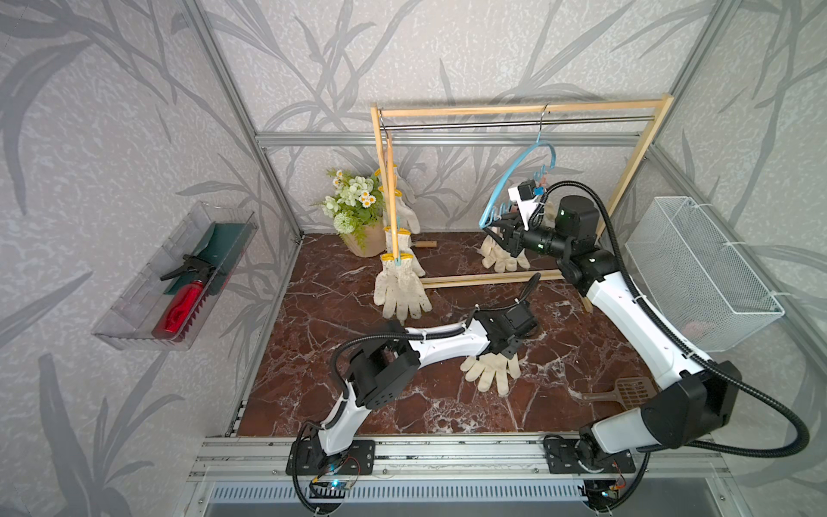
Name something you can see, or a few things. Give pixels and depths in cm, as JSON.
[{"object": "orange clip hanger", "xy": [391, 157], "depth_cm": 65.9}, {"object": "white glove", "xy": [401, 184], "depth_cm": 97.6}, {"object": "white glove", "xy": [404, 212], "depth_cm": 89.9}, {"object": "green dustpan", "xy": [223, 245], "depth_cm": 76.4}, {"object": "potted white flower plant", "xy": [354, 204], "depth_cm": 89.1}]
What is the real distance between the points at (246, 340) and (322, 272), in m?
0.311
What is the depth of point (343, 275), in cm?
110.5
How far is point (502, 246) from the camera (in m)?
0.678
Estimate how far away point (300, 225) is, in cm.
123.8
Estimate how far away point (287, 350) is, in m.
0.931
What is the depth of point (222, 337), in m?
0.850
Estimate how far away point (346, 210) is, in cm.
92.2
